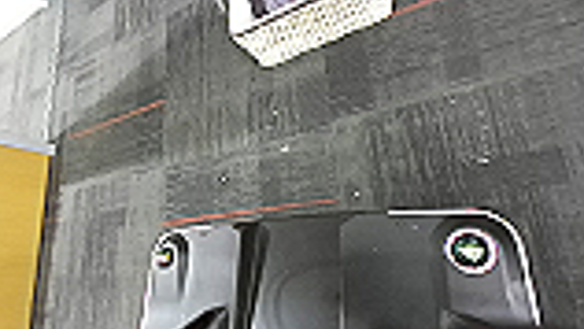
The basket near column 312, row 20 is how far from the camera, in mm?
811mm
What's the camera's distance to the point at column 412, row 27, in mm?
801mm
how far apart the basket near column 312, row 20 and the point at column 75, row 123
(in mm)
1238mm
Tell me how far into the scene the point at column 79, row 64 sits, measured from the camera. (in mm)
1540mm
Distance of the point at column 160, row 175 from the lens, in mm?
1116mm
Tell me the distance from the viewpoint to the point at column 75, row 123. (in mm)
1447mm
